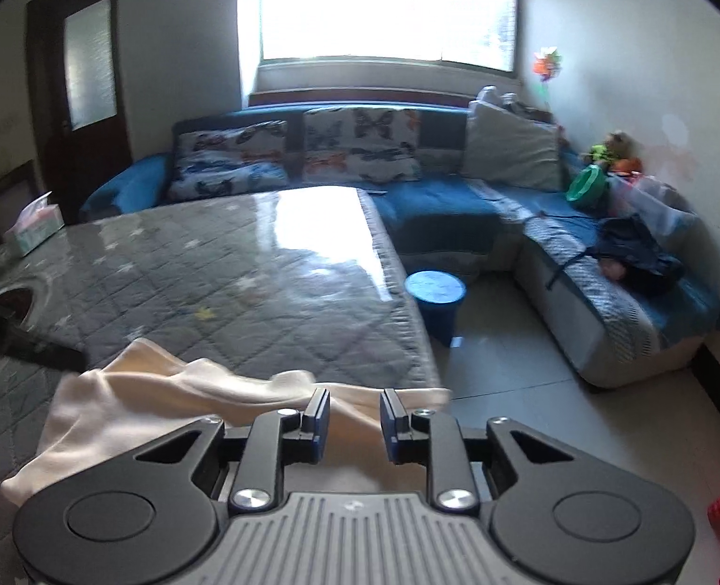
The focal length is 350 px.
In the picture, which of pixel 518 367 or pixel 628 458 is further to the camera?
pixel 518 367

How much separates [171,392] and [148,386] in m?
0.020

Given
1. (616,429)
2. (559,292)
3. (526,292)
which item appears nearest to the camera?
(616,429)

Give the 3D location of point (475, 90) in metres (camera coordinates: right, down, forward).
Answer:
(0.899, -1.595, 2.308)

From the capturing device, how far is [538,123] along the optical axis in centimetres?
173.7

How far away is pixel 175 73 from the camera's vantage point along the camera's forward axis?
4.996 ft

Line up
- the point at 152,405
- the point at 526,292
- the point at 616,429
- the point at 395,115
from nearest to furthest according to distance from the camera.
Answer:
the point at 152,405 → the point at 616,429 → the point at 526,292 → the point at 395,115

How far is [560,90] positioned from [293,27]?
6.420 ft

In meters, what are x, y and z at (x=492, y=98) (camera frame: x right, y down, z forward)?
(0.800, -1.187, 1.779)

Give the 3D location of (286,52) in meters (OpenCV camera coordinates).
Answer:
(-0.535, -1.821, 2.143)

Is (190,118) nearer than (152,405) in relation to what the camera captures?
No

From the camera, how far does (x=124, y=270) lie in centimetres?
38.3

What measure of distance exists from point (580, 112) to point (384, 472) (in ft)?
7.985

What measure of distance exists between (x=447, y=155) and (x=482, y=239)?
0.668 m

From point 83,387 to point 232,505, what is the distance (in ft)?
0.735

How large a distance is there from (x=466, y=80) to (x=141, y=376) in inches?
112.50

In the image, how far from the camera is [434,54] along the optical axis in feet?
7.385

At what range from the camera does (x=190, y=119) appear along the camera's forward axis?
1636 mm

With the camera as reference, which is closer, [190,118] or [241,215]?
[241,215]

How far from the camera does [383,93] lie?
2.057m

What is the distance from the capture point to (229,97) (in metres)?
1.682

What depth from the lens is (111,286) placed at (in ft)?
1.159

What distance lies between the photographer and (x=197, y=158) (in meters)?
1.569
